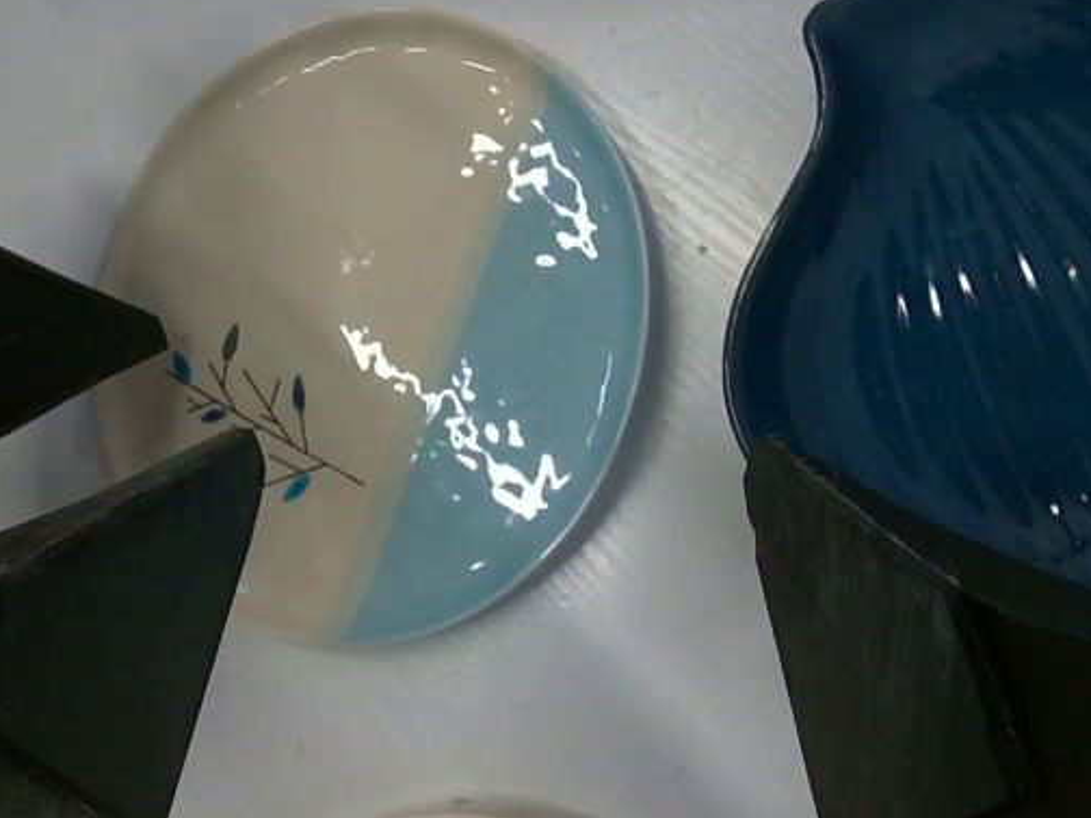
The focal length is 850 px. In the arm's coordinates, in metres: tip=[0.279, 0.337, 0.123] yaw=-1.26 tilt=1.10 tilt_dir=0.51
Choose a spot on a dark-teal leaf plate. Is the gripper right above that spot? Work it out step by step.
Dark-teal leaf plate: pixel (1011, 265)
Going straight down, the gripper lands at: (648, 474)
Offset right in the picture ≈ 0.094 m
Offset up in the picture ≈ 0.045 m
Picture right, in the arm's axes = (cos(yaw), sin(yaw)) = (cos(-1.26), sin(-1.26)) = (0.306, -0.952)
Picture up, in the arm's axes = (-sin(yaw), cos(yaw)) = (0.952, 0.306)
Move = offset right · picture right + offset up · picture up = 0.094 · (0.306, -0.952) + 0.045 · (0.952, 0.306) = (0.072, -0.076) m
Target = tip + move = (0.279, 0.337) + (0.072, -0.076) = (0.351, 0.261) m
Distance to move = √(0.072² + (-0.076)²) = 0.105 m
Lined up (within 0.02 m)? 0.105 ≥ 0.02, so no
